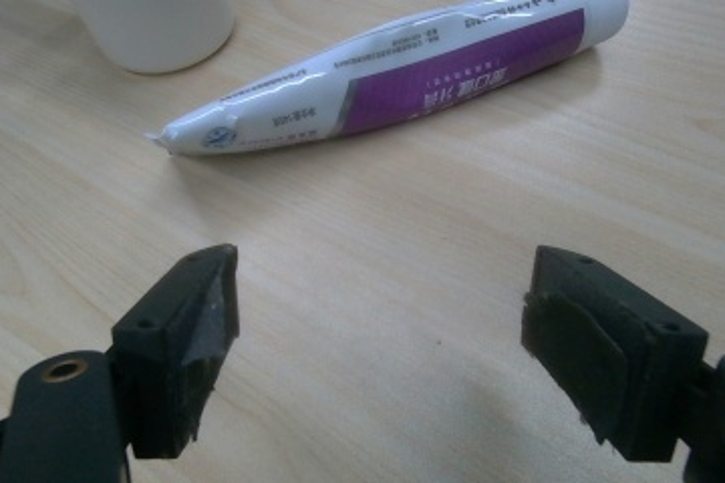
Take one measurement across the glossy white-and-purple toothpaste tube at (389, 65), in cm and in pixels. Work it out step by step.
Real size ≈ 3.6 cm
Endpoints: (377, 28), (407, 120)
Size in pixels = √((407 - 377)² + (120 - 28)²) = 97 px
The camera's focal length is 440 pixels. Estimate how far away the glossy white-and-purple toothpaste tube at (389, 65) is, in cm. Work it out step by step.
Distance from the camera = focal length × real size / size in pixels = 440 × 3.6 / 97 = 16.3 cm
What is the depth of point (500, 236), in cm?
15.2
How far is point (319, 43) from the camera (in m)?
0.22
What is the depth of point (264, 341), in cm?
13.9
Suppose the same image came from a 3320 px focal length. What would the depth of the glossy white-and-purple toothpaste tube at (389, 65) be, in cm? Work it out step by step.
Distance from the camera = focal length × real size / size in pixels = 3320 × 3.6 / 97 = 123.2 cm
